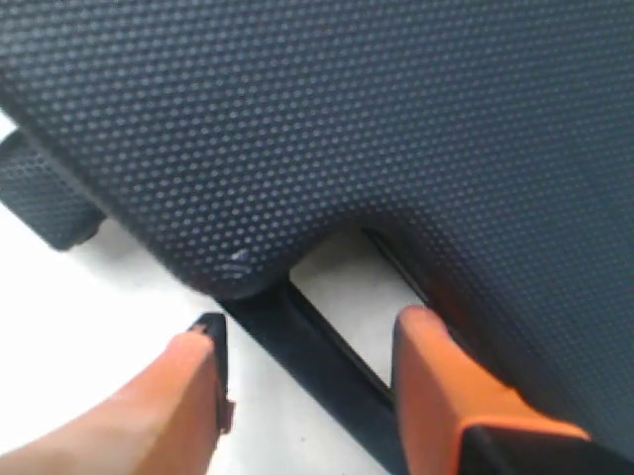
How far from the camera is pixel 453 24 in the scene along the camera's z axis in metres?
0.088

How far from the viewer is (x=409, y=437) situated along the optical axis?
0.339 ft

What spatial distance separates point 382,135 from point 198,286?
4.1 cm

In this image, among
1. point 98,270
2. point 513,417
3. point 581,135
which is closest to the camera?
point 513,417

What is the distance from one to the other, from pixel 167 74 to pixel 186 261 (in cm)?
3.0

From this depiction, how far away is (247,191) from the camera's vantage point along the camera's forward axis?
8.0cm

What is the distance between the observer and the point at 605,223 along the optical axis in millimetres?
100

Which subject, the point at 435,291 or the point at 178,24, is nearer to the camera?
the point at 178,24

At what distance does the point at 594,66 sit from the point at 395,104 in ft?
0.141

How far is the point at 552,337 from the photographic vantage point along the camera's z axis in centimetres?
10.3

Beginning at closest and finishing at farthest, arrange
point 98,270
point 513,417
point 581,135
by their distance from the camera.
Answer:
point 513,417, point 581,135, point 98,270

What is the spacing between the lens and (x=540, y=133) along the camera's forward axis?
94 mm

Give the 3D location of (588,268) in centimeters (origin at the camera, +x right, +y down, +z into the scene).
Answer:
(5.6, 1.1, 10.1)

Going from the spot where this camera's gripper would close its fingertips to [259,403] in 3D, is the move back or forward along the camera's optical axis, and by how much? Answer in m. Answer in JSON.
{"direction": "forward", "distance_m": 0.027}

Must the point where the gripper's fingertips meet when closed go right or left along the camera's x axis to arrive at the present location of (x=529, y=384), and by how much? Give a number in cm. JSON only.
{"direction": "right", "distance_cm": 4.8}

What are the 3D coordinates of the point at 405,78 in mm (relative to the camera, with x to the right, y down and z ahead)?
(16, -24, 85)

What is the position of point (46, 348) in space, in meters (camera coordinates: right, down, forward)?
(-0.072, 0.035, 0.131)

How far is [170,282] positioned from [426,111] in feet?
0.275

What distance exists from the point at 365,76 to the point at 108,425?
0.066 m

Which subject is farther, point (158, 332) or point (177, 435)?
point (158, 332)

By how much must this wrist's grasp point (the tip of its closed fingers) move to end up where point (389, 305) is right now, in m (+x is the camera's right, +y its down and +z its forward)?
(0.023, -0.005, 0.028)

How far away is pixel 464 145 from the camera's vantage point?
8.9 cm

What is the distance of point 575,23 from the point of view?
0.310ft

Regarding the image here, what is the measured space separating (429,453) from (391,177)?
0.051 metres

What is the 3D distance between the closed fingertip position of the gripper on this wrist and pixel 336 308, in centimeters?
2.6

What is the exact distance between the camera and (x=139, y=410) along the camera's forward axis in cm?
7.4

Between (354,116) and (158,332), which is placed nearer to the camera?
(354,116)
